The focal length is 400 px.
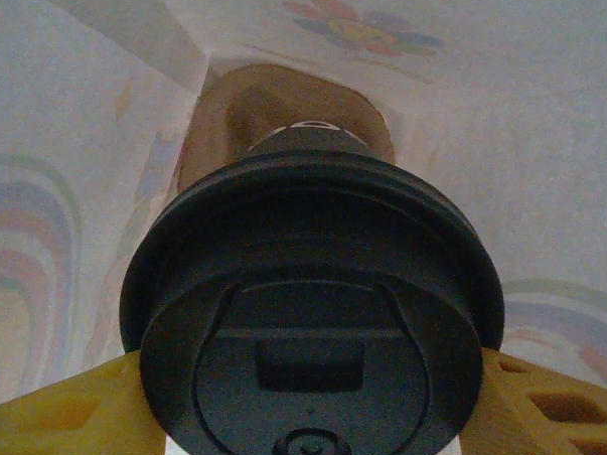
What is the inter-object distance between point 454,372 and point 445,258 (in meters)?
0.024

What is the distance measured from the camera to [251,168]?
0.266 feet

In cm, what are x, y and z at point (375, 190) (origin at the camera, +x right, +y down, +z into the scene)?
(1.5, -0.8, 8.3)

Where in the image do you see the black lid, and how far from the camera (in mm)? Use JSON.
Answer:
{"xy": [320, 216], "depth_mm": 80}

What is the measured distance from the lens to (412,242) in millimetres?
81

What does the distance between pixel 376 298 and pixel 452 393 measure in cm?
2.7

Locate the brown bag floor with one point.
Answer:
[279, 95]

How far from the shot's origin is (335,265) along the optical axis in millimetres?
69

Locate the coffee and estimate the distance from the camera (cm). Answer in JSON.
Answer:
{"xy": [310, 316], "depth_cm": 7.0}

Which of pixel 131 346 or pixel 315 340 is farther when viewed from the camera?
pixel 131 346

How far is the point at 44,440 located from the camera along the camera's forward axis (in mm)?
59

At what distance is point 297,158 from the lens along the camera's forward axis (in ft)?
0.268

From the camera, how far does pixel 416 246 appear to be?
0.081 m

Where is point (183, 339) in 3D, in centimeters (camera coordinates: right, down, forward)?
(-2.2, 2.1, 7.2)

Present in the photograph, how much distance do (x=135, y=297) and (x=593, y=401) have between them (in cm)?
9.3

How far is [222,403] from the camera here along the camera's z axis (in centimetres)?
7.8

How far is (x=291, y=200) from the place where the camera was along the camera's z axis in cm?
8.3
